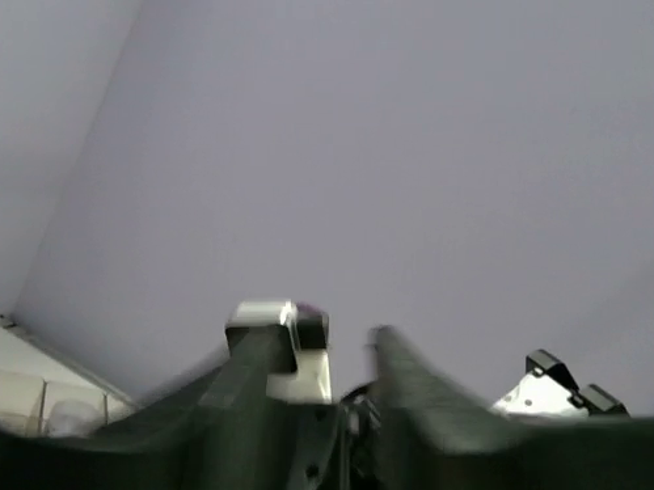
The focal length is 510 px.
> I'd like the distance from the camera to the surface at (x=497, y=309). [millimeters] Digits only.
748
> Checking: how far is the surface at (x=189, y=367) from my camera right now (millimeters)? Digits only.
856
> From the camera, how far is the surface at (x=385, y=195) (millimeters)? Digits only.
780
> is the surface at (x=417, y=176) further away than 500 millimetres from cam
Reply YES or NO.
YES
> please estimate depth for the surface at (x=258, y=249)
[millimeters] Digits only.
825
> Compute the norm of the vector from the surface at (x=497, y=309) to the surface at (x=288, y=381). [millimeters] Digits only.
521
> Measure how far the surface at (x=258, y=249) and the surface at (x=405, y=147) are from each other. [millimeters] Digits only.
278
